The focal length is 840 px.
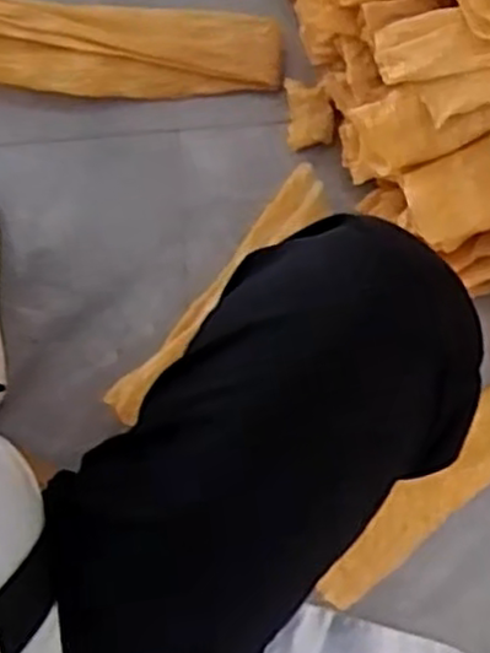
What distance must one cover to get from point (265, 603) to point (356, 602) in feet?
1.077

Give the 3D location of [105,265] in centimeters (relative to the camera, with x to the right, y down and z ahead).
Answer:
(-13.7, -6.2, 85.5)

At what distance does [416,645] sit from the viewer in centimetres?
74.0

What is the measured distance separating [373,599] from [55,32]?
641 millimetres

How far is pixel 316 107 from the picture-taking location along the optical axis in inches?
32.57

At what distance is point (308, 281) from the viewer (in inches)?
15.06

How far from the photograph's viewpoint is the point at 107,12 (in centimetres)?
87.6

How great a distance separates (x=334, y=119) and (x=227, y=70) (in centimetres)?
12.5

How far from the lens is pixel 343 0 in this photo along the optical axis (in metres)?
0.688

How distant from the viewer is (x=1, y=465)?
48.9 cm

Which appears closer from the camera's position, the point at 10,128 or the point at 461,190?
the point at 461,190

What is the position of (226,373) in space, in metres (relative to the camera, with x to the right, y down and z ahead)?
(-0.008, 0.021, 0.397)

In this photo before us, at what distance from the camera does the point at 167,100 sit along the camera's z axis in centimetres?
86.6

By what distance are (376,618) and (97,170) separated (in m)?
0.513

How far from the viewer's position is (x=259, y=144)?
85.0 cm

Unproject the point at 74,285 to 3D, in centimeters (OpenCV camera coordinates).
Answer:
(-16.6, -4.2, 84.9)

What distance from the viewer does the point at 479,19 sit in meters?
0.645

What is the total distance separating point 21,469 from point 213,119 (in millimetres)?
474

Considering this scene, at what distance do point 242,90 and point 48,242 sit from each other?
251 millimetres
